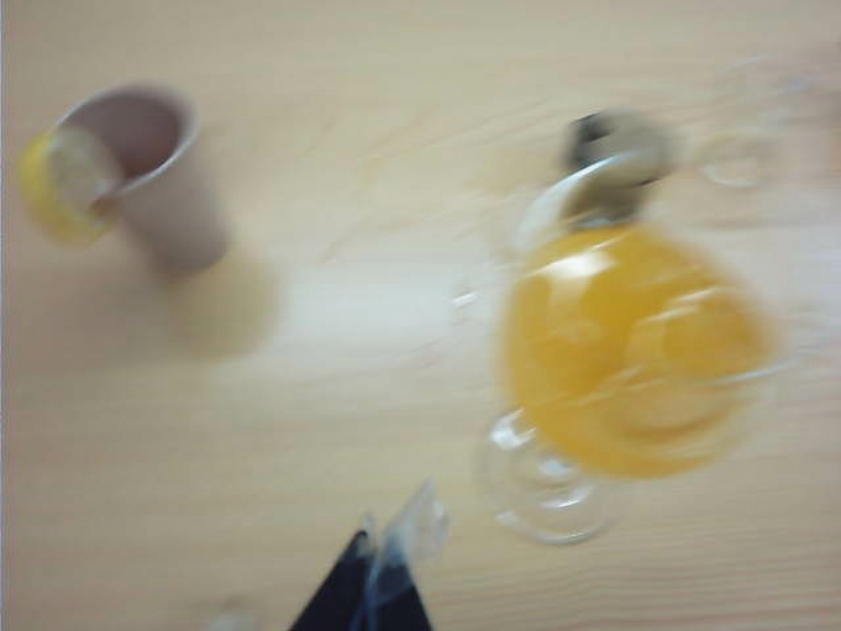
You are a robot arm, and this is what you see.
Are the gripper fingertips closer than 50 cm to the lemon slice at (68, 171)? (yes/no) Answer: yes
